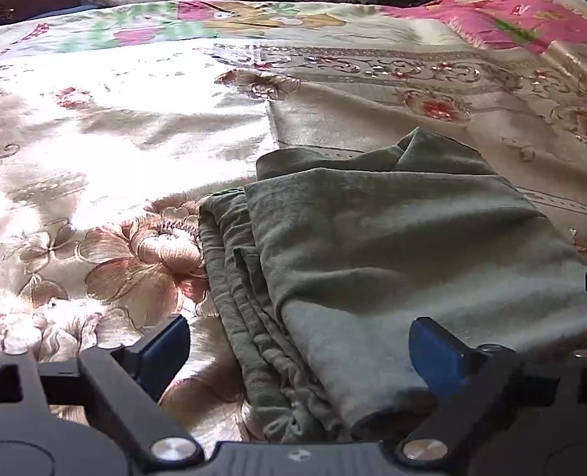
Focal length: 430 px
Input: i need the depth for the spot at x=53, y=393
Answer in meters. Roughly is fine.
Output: 0.09 m.
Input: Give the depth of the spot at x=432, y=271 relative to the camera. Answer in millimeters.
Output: 209 mm.
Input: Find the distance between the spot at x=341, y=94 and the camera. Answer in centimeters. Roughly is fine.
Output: 43 cm.
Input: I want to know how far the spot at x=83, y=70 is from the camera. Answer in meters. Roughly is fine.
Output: 0.49 m.
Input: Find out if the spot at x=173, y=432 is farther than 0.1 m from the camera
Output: No.
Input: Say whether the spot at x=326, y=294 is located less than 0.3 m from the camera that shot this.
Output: Yes.
